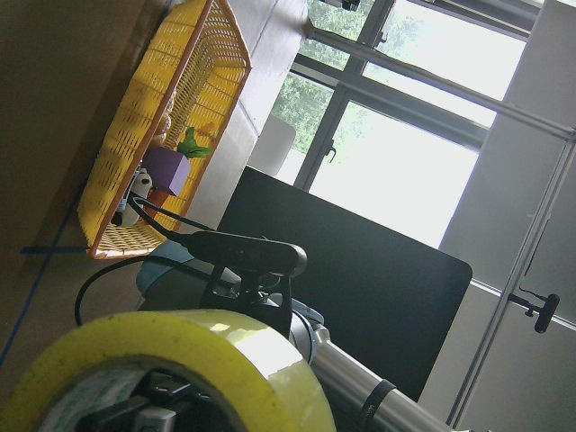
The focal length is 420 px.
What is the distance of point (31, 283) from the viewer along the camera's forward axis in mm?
554

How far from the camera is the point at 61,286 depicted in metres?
0.63

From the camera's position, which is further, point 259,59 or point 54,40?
point 259,59

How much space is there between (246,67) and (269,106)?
55.9 centimetres

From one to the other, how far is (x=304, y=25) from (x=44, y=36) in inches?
42.25

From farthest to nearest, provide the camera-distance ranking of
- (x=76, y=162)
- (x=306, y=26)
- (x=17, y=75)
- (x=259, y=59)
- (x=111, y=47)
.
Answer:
1. (x=306, y=26)
2. (x=259, y=59)
3. (x=76, y=162)
4. (x=111, y=47)
5. (x=17, y=75)

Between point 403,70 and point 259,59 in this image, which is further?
point 403,70

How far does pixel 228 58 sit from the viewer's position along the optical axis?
770mm

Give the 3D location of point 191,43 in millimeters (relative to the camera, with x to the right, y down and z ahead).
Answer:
(-126, -226, 541)

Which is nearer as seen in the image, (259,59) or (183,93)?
(183,93)

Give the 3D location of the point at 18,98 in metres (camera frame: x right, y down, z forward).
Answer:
(-0.263, -0.117, 0.407)

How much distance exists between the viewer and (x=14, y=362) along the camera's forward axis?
1.946 feet

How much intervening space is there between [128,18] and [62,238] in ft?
1.00

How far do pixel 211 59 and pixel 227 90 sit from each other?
2.58 inches

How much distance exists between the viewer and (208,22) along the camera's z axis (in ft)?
2.10

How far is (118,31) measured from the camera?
0.50m

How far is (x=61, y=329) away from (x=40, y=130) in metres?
0.38

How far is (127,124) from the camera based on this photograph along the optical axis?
55.5cm

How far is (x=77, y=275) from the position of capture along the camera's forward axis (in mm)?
659

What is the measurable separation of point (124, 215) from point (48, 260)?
11.6cm

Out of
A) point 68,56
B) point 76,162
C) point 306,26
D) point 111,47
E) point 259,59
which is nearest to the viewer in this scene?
point 68,56

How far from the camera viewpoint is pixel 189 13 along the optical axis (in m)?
0.55

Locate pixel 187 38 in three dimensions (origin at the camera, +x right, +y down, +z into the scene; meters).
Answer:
(-0.131, -0.235, 0.545)
